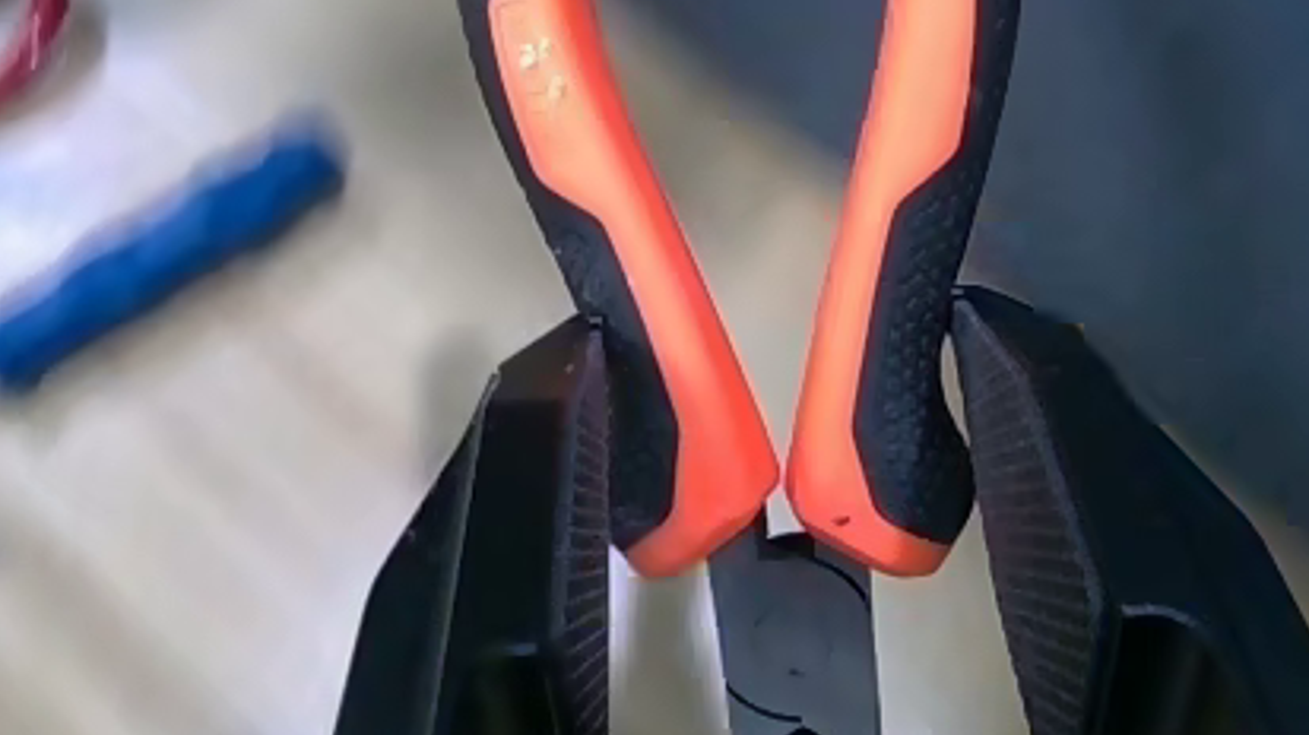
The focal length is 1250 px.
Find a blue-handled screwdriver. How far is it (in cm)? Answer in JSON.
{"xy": [245, 201], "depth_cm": 27.2}
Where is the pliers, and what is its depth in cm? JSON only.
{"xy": [879, 486], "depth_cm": 11.6}
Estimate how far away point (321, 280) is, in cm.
27.5
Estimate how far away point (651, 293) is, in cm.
12.1
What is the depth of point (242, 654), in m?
0.240
